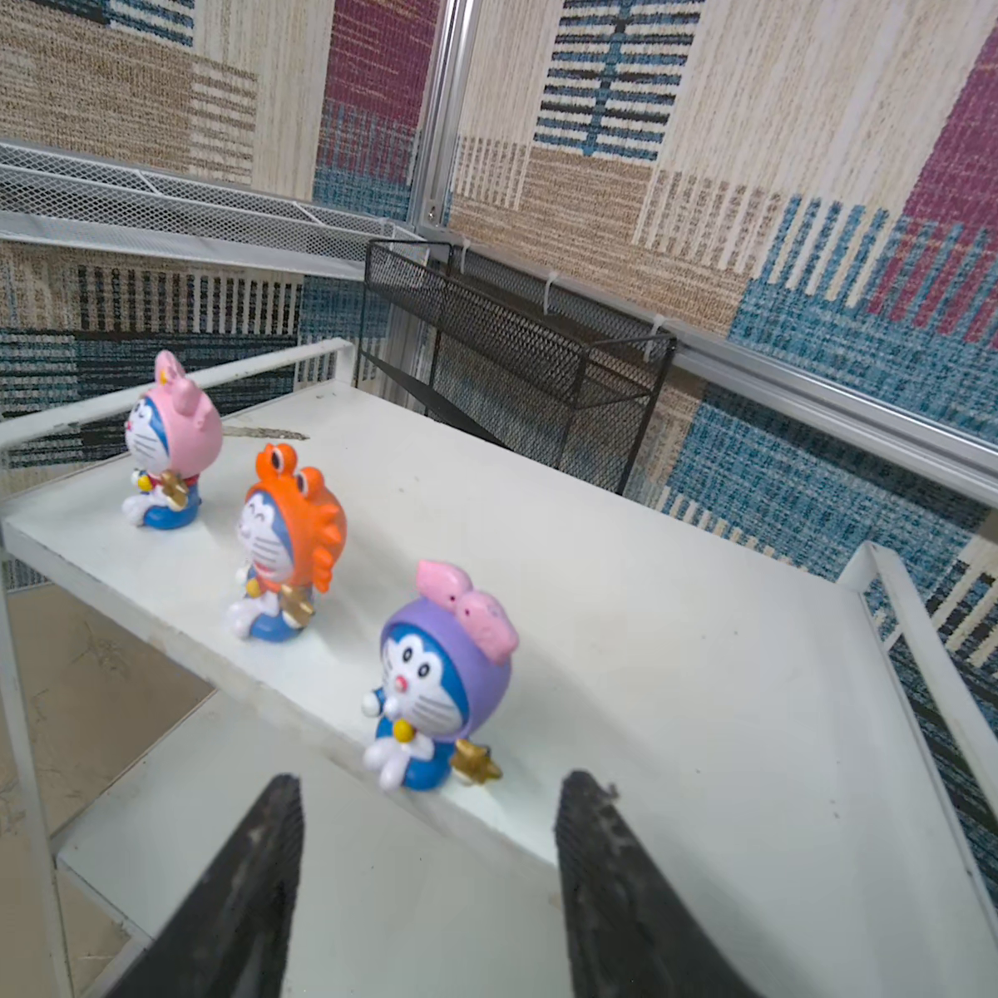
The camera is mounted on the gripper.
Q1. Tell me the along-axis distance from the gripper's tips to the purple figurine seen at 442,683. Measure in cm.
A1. 2.2

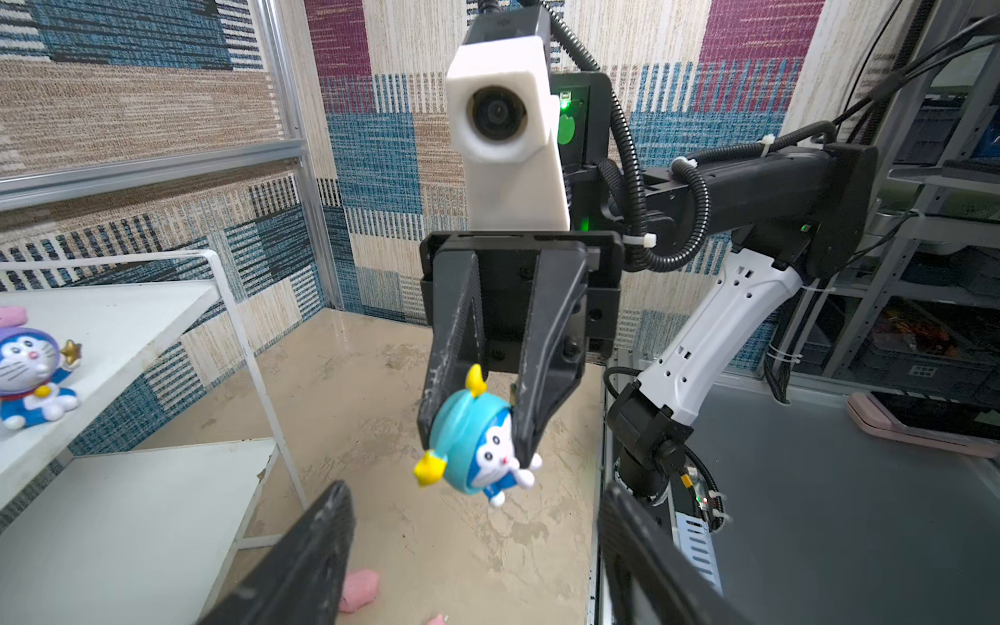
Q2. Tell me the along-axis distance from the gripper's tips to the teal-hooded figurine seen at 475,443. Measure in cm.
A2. 1.0

